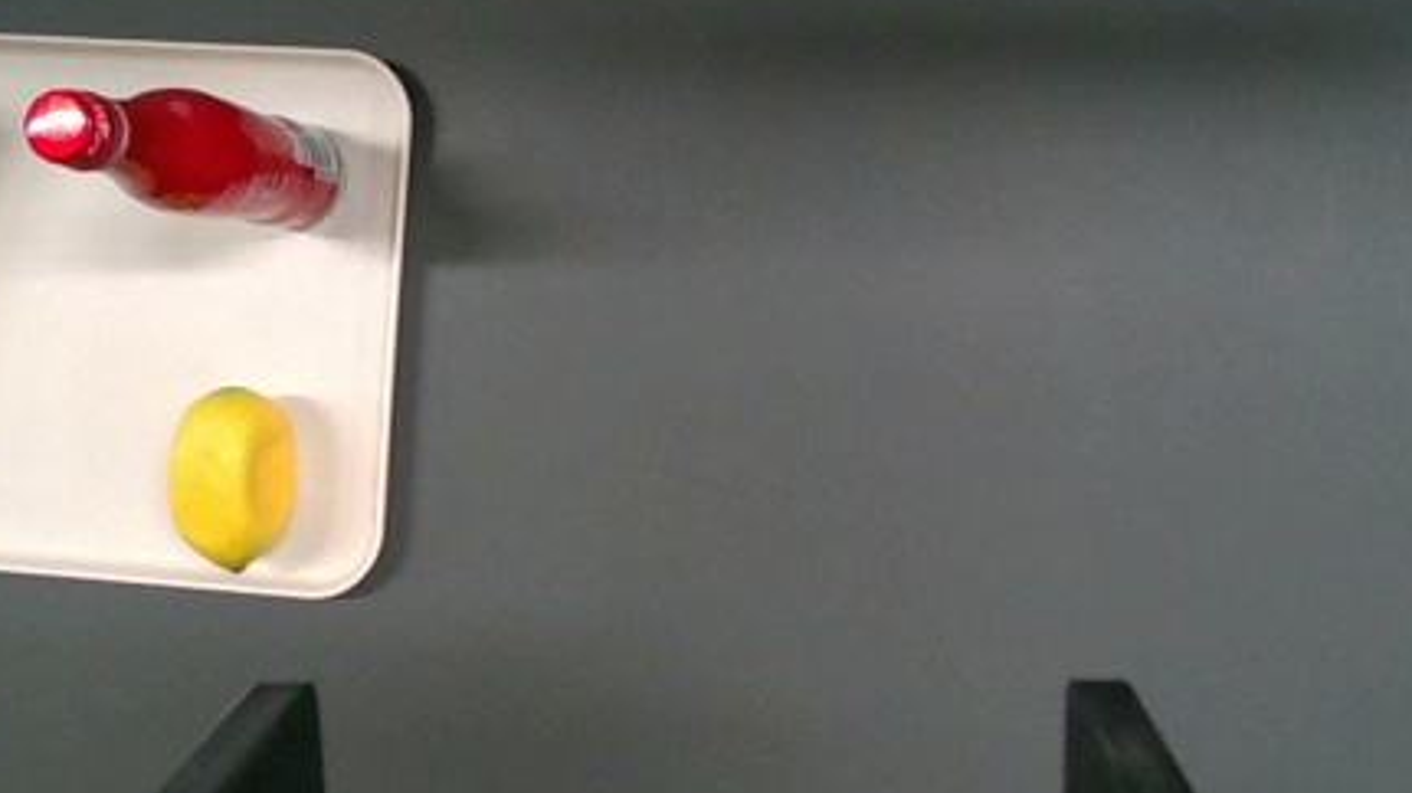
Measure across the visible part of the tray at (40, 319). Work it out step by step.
True size ~ 26.9 cm
Edge pixels: (39, 575), (64, 42)
Size in pixels = sqrt((64 - 39)**2 + (575 - 42)**2) = 534 px
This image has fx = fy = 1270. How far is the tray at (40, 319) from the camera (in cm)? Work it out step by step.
Distance from the camera = focal length * true size / size in pixels = 1270 * 26.9 / 534 = 64.0 cm
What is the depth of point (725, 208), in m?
0.609
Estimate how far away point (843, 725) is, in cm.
59.6
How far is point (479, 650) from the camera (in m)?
0.609
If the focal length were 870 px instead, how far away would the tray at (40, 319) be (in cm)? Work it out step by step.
Distance from the camera = focal length * true size / size in pixels = 870 * 26.9 / 534 = 43.8 cm
